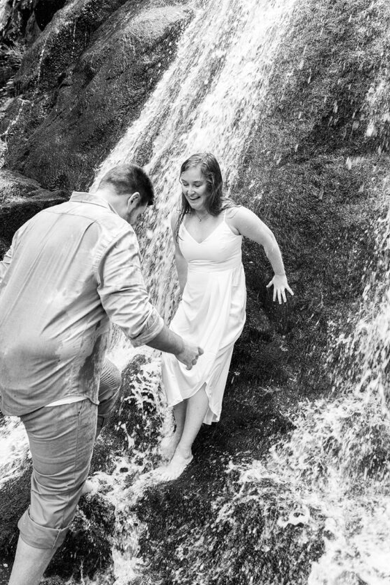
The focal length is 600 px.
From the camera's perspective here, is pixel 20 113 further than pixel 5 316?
Yes

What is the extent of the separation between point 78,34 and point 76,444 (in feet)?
27.2

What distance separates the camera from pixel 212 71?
23.5ft

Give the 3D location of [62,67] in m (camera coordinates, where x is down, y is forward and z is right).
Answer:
(-3.53, 9.46, -2.08)

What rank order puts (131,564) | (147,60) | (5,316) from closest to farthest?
1. (5,316)
2. (131,564)
3. (147,60)

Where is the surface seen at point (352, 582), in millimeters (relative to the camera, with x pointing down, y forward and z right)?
(1526, 3205, 828)

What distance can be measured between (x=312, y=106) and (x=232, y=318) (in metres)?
2.52

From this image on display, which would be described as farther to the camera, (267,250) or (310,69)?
(310,69)

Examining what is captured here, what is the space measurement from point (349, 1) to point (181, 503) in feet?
16.7

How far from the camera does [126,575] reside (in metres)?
3.63

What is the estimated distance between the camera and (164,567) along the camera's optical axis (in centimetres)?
359

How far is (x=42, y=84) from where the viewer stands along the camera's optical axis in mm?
9478

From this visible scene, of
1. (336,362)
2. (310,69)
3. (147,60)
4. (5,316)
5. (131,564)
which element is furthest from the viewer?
(147,60)

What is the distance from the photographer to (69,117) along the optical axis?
8265 millimetres

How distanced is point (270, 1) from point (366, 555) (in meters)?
6.55

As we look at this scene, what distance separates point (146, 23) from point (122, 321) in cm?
684

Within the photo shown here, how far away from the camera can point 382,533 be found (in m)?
3.49

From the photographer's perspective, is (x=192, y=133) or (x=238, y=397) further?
(x=192, y=133)

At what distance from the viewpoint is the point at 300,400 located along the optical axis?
449cm

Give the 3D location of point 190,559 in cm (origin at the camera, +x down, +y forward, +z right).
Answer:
(156, 358, -2)

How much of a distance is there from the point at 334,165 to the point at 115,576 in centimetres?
358

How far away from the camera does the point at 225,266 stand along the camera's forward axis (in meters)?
4.13

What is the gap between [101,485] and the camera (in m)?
4.14
